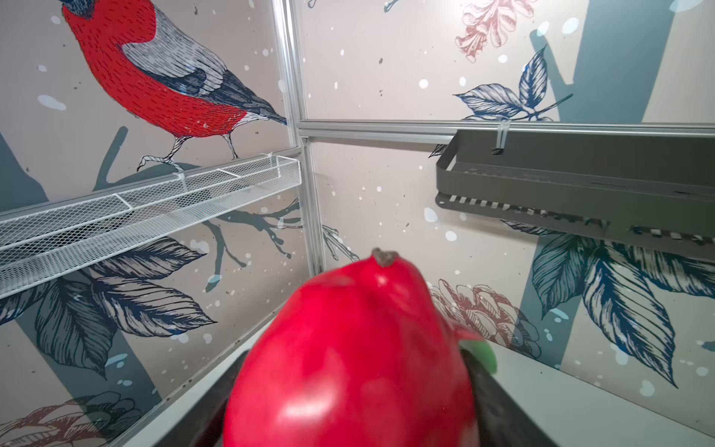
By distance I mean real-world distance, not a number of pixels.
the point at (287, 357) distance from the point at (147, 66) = 54.1 centimetres.
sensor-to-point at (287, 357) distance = 6.6 centimetres.
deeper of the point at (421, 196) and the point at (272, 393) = The point at (421, 196).
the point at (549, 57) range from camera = 36.8 centimetres.
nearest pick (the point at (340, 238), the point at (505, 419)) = The point at (505, 419).
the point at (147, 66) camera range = 40.8 centimetres.
